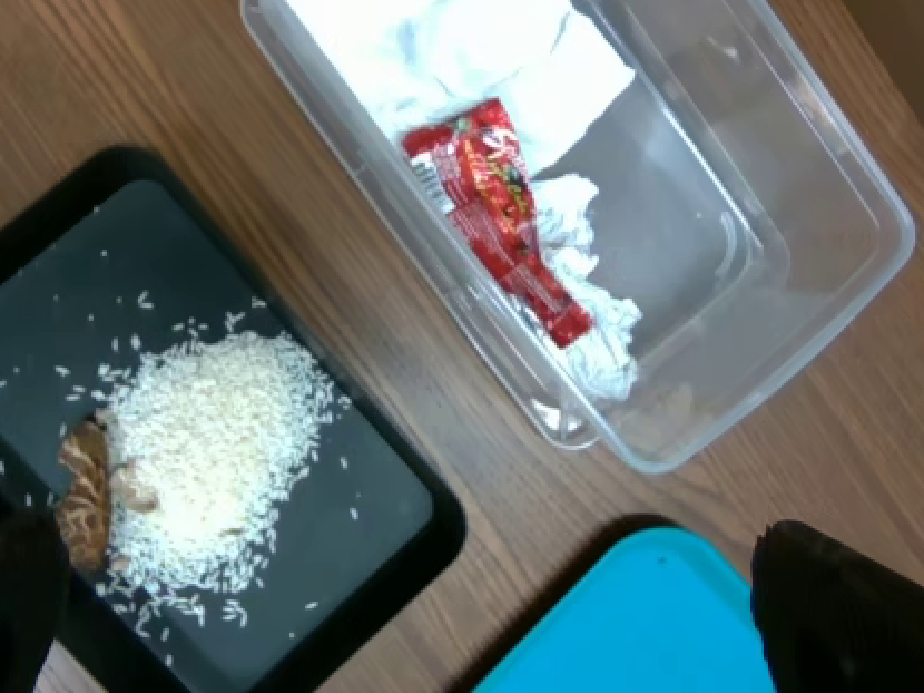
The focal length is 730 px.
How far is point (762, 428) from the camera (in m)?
0.45
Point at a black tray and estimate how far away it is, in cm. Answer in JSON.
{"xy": [116, 237], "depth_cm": 38.3}
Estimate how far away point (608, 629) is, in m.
0.42
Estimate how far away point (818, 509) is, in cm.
45.0
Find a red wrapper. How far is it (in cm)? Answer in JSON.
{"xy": [464, 154], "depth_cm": 37.7}
